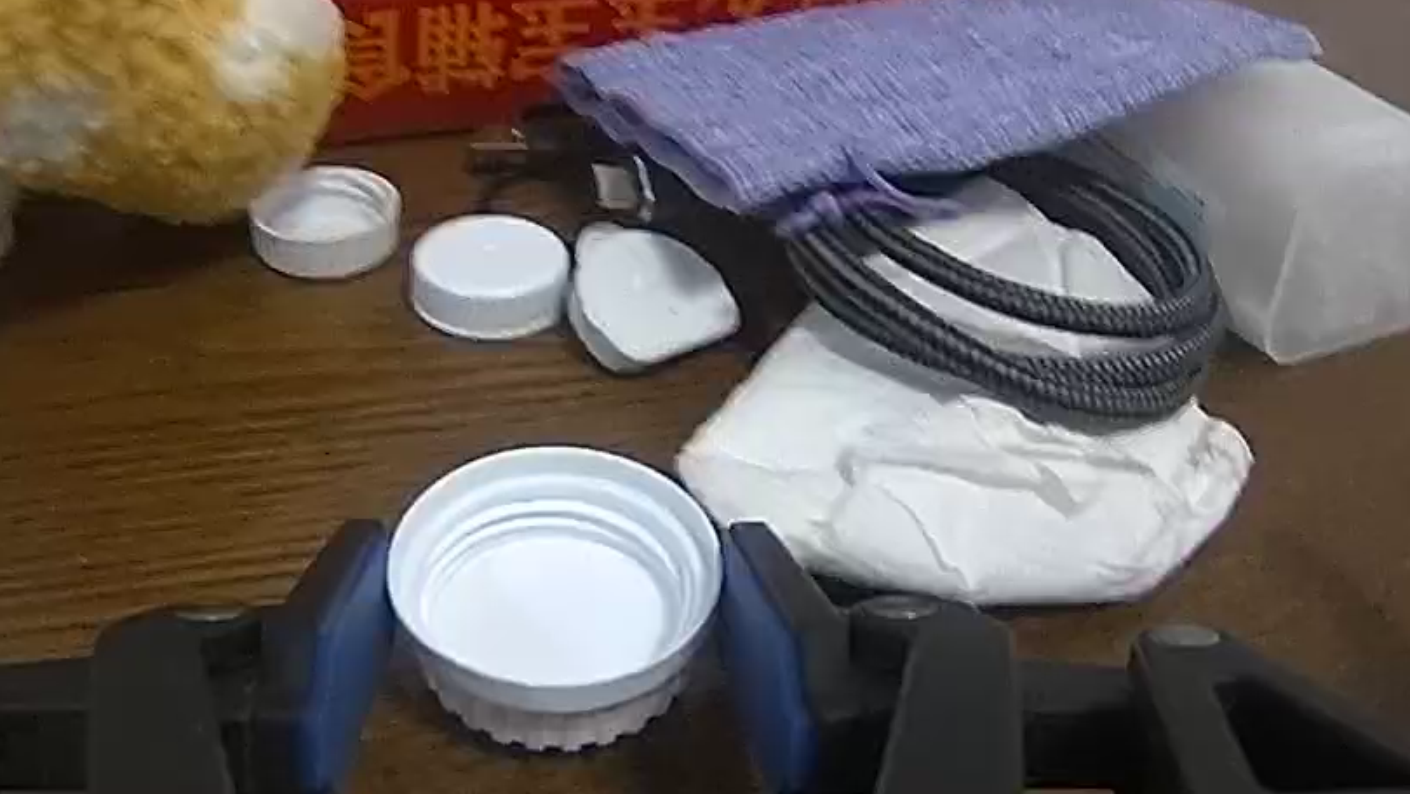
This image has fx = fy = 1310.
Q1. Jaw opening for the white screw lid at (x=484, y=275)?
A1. ~2.9 centimeters.

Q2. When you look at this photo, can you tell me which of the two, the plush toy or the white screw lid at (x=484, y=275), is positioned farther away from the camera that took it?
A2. The white screw lid.

